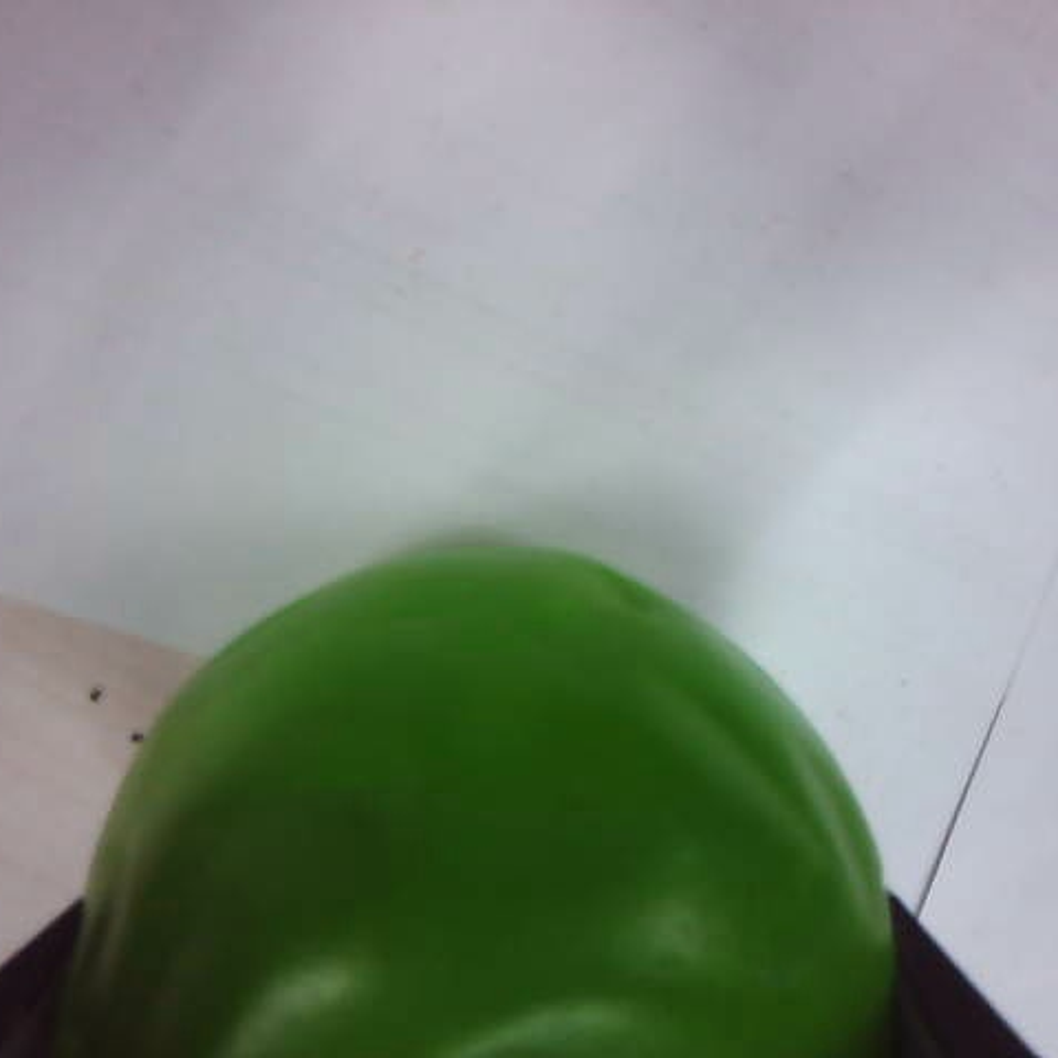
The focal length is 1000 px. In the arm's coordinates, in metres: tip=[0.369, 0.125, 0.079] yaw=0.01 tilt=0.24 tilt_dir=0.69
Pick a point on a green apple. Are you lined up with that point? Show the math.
Green apple: pixel (481, 827)
Where the gripper would land: (459, 677)
Gap right in the image ≈ -0.001 m
Gap up in the image ≈ 0.022 m (as if seen from straight overhead; perspective puts the point's pixel below the landing spot)
Image right, in the arm's axes = (cos(yaw), sin(yaw)) = (cos(0.01), sin(0.01)) = (1.000, 0.010)
Image up, in the arm's axes = (-sin(yaw), cos(yaw)) = (-0.010, 1.000)
Move = gap right · image right + gap up · image up = -0.001 · (1.000, 0.010) + 0.022 · (-0.010, 1.000) = (-0.001, 0.022) m
New position = tip + move = (0.369, 0.125) + (-0.001, 0.022) = (0.368, 0.147) m
Distance to move = √((-0.001)² + 0.022²) = 0.022 m
Lined up (within 0.02 m)? 0.022 ≥ 0.02, so no
